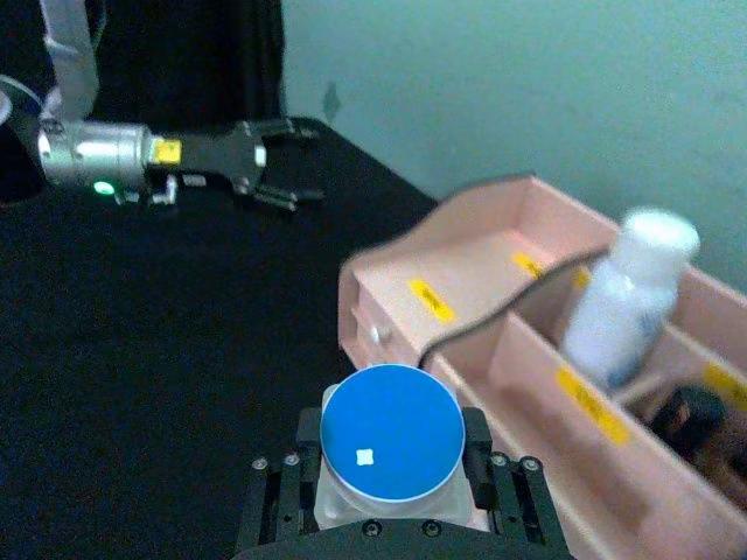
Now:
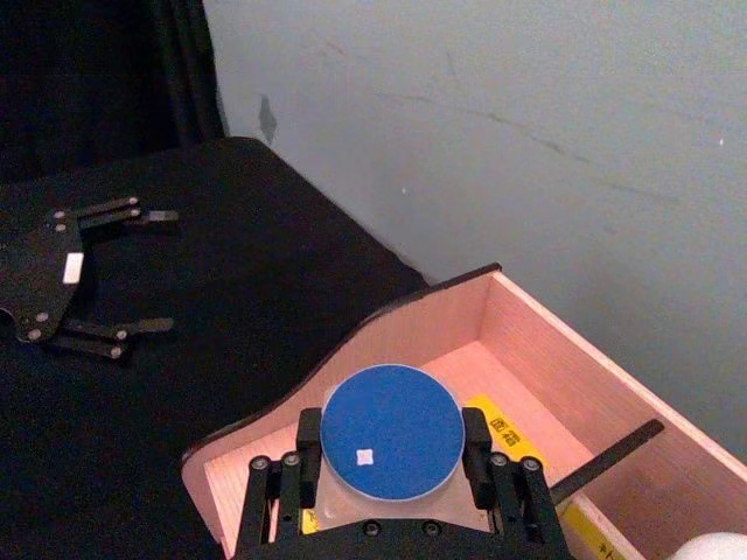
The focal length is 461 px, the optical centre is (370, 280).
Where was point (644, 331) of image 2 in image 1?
hidden
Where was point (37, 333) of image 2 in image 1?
[244, 189]
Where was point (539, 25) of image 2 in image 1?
[564, 27]
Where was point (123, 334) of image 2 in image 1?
[294, 197]
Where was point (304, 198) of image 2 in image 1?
[363, 163]
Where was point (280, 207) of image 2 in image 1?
[345, 168]
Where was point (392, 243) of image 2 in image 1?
[438, 195]
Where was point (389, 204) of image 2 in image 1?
[438, 164]
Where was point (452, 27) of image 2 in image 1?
[503, 28]
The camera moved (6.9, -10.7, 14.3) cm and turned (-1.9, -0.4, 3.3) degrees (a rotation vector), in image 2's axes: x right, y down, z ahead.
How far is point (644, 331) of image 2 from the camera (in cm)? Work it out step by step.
Same point in image 1: hidden, so can't triangulate
Estimated depth ≈ 28.0 cm
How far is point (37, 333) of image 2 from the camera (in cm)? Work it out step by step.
Same point in image 1: (244, 189)
Lens distortion: small
Corrected for the turn = (244, 189) rotated by (1.9, 0.4, -3.3) degrees = (241, 181)
Disparity in x = 241 - 37 = 204 px
Pixels from centre = 241 - 370 = -129 px
Depth = (focal length × move right - pixels from centre × move ahead) / disparity = (461 × 6.9 - (-129) × 14.3) / 204 = (3180.9 - (-1844.7)) / 204 = 5025.6 / 204 = 24.6 cm
